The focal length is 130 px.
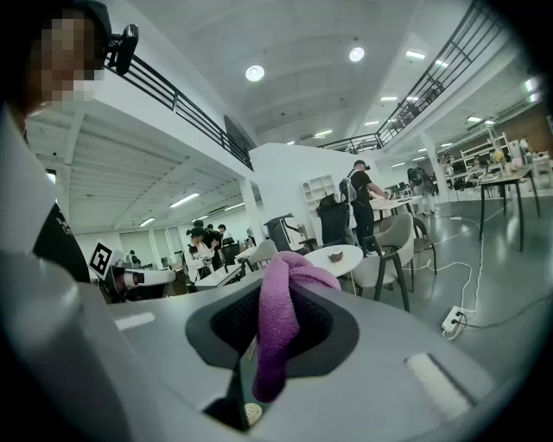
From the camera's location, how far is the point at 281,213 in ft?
14.46

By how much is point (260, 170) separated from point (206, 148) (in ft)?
8.45

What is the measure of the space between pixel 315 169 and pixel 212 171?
319.7 centimetres

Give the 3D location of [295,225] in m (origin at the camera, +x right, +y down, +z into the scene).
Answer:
(0.445, 0.234, 3.178)

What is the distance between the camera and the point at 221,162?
263.8 centimetres

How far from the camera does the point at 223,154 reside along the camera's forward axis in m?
2.79

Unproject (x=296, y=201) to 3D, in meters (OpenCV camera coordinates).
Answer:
(0.629, -0.486, 4.277)

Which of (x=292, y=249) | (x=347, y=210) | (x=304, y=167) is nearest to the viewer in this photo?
(x=347, y=210)

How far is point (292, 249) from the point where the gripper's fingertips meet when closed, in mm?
2996

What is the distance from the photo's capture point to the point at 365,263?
1.04 metres

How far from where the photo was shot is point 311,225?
13.639ft

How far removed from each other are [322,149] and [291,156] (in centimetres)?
111.1

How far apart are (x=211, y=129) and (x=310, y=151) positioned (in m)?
3.18

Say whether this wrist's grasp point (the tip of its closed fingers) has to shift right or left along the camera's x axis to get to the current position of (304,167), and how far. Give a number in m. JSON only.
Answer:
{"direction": "right", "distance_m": 0.911}

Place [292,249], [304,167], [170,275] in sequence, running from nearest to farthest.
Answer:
[170,275]
[292,249]
[304,167]

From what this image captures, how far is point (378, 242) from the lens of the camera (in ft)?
3.46

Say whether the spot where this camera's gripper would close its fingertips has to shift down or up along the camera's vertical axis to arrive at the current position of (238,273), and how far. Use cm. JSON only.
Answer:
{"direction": "down", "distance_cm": 83.7}

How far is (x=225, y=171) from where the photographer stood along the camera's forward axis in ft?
10.00

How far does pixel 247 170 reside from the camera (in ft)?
13.53

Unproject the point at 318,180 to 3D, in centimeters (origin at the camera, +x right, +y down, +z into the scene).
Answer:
(131.7, -114.9, 406.3)

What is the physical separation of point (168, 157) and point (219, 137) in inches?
63.36

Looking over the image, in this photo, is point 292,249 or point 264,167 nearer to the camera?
point 292,249

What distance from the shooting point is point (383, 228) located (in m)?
1.23

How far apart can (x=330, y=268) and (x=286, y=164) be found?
4217mm

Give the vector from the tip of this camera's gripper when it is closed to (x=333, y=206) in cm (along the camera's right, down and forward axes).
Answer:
(76.2, -18.0, 157.0)

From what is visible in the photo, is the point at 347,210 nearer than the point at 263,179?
Yes

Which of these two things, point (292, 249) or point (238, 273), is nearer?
point (238, 273)
